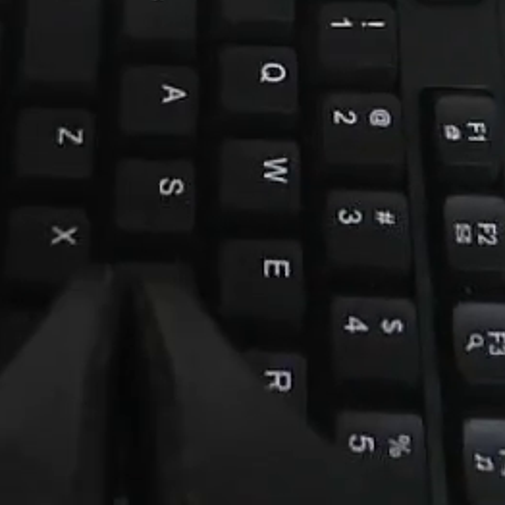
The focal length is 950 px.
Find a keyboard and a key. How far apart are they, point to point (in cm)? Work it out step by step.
Keyboard: pixel (288, 105), depth ≈ 17.7 cm
Key: pixel (60, 66), depth ≈ 18.0 cm
Difference across the image ≈ 4.3 cm
Depth difference = 18.0 − 17.7 = 0.3 cm
Total distance = √(difference across the image² + depth difference²) = √(4.3² + 0.3²) = 4.3 cm
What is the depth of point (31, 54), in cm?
18.1
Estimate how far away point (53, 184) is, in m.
0.173
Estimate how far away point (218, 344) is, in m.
0.094
